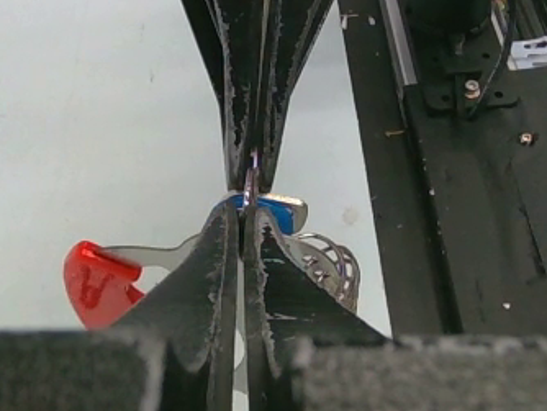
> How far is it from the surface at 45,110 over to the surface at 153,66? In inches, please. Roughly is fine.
About 4 in.
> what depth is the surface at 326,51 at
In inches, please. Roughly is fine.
About 21 in.
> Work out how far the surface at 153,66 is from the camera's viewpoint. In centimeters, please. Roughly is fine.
About 53 cm.
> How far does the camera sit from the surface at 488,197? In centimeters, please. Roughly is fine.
About 45 cm.
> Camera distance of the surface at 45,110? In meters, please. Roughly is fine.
About 0.52 m.
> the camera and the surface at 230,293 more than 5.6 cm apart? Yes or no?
Yes.
